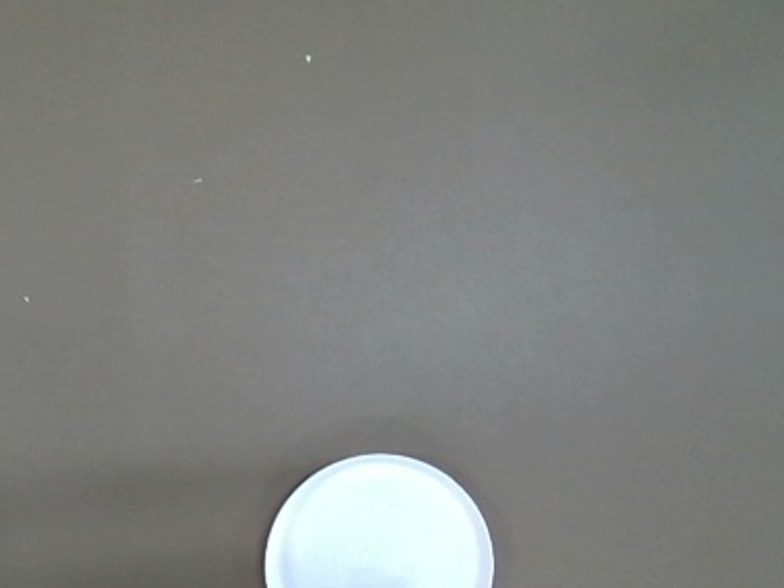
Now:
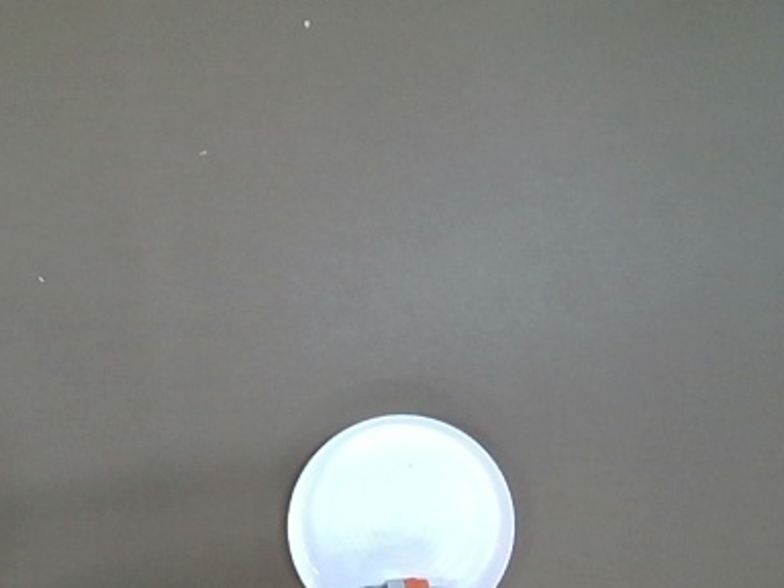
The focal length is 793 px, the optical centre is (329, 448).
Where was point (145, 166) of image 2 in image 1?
[138, 191]
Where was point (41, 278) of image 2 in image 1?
[27, 298]
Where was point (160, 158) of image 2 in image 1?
[153, 183]
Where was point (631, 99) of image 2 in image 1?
[627, 150]
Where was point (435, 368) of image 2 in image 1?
[421, 408]
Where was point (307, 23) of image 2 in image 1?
[308, 58]
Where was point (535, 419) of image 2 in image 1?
[519, 463]
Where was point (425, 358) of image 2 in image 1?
[411, 397]
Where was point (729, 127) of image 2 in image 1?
[722, 183]
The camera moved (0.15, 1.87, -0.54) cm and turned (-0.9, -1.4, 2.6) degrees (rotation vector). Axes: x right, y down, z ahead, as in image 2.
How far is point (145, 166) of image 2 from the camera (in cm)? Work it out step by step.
Match in image 1: (138, 191)
Lens distortion: small
Corrected for the turn = (138, 191) rotated by (0.9, 1.4, -2.6) degrees = (146, 187)
Disparity in y = 187 - 166 = 21 px
Pixels from centre = 187 - 448 = -261 px
Depth = (focal length * move down - pixels from centre * move ahead) / disparity = (793 * 1.87 - (-261) * (-0.54)) / 21 = (1482.91 - 140.94) / 21 = 1341.97 / 21 = 63.9 cm
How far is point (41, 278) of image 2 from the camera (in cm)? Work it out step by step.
Match in image 1: (27, 298)
Lens distortion: small
Corrected for the turn = (27, 298) rotated by (0.9, 1.4, -2.6) degrees = (41, 300)
Disparity in y = 300 - 278 = 22 px
Pixels from centre = 300 - 448 = -148 px
Depth = (focal length * move down - pixels from centre * move ahead) / disparity = (793 * 1.87 - (-148) * (-0.54)) / 22 = (1482.91 - 79.92) / 22 = 1402.99 / 22 = 63.8 cm
